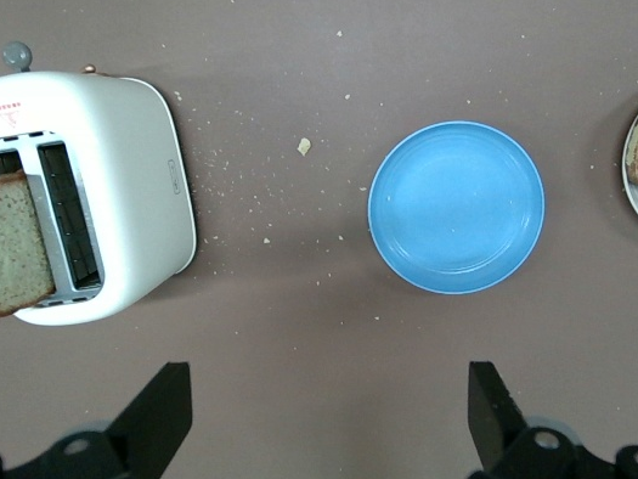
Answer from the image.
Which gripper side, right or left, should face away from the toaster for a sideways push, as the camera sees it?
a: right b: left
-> a
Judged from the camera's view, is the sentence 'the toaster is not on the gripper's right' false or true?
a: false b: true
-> b
